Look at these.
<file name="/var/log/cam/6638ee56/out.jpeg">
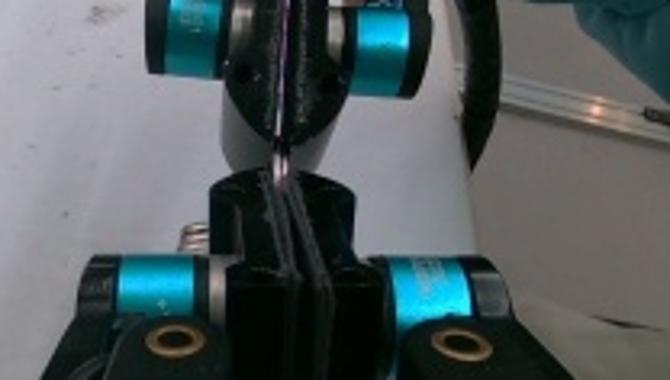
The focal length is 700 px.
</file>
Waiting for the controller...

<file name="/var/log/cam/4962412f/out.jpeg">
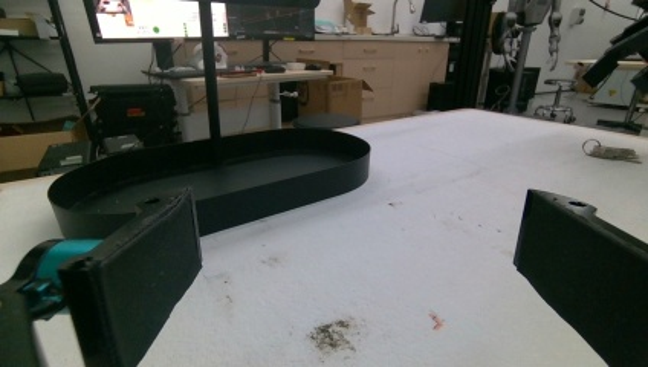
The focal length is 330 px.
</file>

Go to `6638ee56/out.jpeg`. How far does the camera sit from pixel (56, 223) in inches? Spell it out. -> twelve inches
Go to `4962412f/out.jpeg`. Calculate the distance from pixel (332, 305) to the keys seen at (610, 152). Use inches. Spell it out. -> eighteen inches
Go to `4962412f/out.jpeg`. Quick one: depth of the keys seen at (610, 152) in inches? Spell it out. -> seventeen inches
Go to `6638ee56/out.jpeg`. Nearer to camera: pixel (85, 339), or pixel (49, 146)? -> pixel (85, 339)
